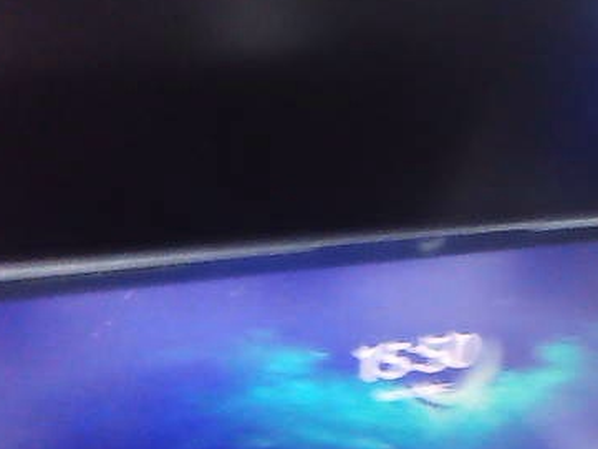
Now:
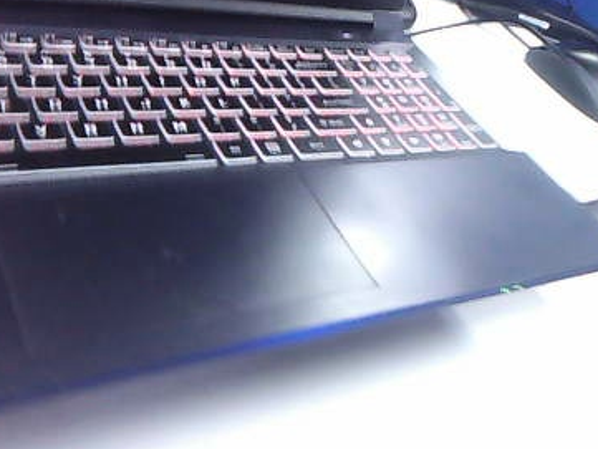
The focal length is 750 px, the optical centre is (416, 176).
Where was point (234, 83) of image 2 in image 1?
out of view
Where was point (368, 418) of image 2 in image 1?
out of view
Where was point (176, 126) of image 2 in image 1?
out of view
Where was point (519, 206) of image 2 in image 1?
out of view
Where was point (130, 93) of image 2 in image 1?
out of view
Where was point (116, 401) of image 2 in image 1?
out of view
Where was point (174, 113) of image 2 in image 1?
out of view
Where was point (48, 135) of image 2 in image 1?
out of view
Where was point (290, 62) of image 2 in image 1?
out of view
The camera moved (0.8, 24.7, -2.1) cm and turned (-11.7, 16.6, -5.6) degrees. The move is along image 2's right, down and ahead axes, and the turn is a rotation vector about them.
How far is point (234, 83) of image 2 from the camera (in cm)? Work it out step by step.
In image 1: out of view, so can't triangulate
Depth by eye: about 38.0 cm
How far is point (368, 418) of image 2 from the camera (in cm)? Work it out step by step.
In image 1: out of view, so can't triangulate
Depth by eye: about 31.4 cm
